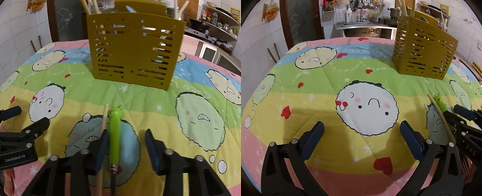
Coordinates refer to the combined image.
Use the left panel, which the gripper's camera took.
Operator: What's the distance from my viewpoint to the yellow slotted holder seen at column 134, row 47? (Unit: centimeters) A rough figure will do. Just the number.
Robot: 15
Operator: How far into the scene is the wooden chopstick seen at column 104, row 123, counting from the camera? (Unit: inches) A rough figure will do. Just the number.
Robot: 5
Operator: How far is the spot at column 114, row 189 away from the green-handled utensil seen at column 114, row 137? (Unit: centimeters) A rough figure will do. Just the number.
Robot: 6
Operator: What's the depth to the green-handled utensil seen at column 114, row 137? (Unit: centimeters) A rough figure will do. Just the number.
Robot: 12
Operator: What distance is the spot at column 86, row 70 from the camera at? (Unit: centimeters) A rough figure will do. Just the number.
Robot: 23
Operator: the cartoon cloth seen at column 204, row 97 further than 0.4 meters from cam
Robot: No.
